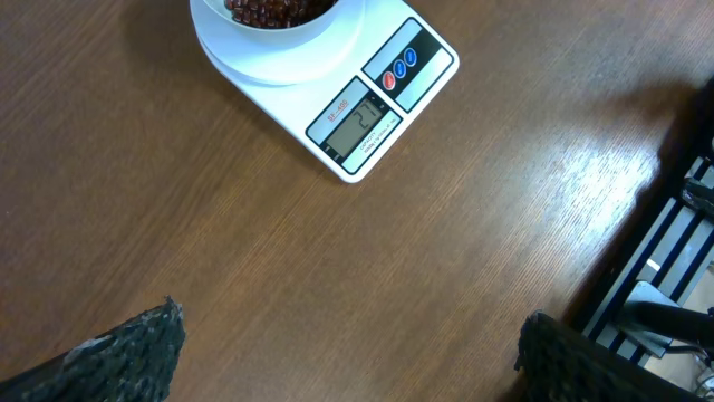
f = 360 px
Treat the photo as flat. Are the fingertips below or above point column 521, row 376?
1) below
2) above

2) above

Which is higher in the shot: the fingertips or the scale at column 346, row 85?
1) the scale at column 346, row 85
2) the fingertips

1) the scale at column 346, row 85

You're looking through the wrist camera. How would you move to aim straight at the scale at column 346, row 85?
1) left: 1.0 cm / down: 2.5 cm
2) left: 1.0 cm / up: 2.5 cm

2) left: 1.0 cm / up: 2.5 cm

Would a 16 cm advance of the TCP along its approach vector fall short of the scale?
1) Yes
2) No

1) Yes

